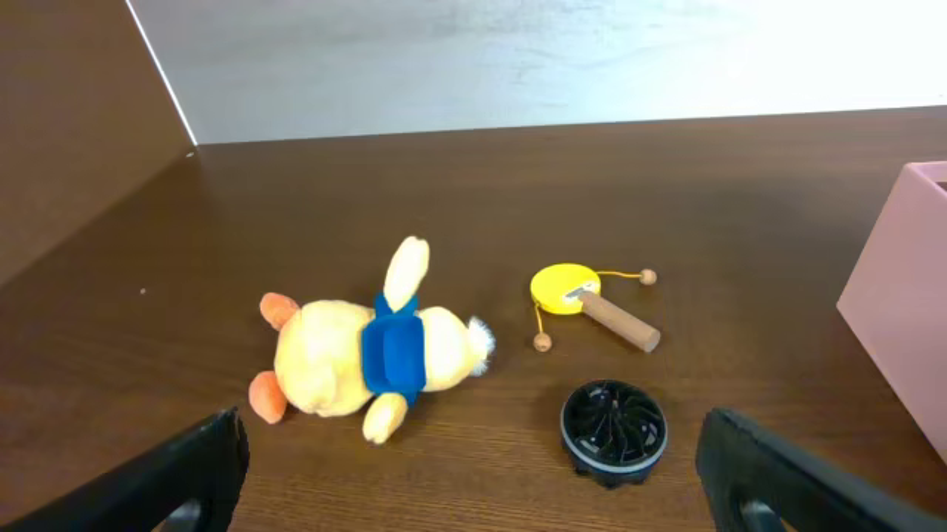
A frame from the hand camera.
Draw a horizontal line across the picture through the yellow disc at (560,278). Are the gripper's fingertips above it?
No.
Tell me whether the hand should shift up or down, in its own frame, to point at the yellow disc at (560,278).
down
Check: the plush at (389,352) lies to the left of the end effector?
Yes.
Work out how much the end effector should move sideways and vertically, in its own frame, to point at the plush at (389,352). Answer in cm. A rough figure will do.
left by 5 and down by 8
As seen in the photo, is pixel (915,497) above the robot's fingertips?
No.
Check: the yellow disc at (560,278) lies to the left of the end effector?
No.
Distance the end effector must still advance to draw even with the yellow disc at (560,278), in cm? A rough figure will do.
24
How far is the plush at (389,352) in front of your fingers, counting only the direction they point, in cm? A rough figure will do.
14
